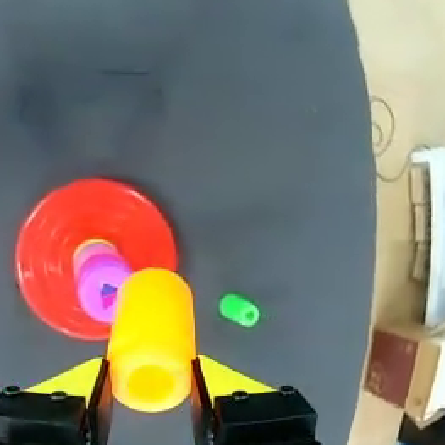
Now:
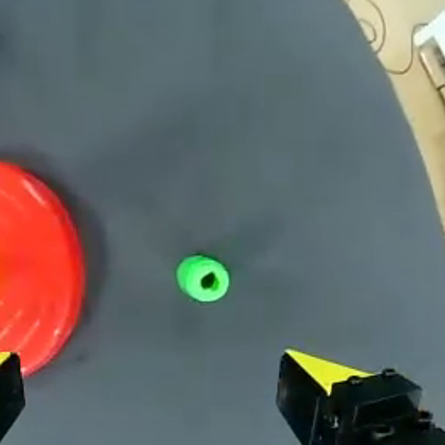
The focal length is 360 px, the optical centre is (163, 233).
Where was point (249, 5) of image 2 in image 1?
[318, 147]
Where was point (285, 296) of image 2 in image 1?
[267, 333]
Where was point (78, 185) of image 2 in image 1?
[180, 227]
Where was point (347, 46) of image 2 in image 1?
[361, 195]
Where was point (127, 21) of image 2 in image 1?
[245, 126]
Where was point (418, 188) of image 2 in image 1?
[363, 297]
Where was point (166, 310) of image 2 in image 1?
[203, 320]
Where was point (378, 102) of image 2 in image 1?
[362, 237]
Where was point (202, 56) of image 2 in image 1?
[278, 173]
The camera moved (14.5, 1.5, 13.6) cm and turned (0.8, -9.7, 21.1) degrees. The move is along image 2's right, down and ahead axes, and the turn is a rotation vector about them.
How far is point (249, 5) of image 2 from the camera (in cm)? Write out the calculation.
Same point in image 1: (318, 147)
Lens distortion: too large to triangulate
Depth ~ 26.9 cm
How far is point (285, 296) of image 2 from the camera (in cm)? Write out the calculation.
Same point in image 1: (267, 333)
Lens distortion: too large to triangulate
Depth ~ 25.8 cm
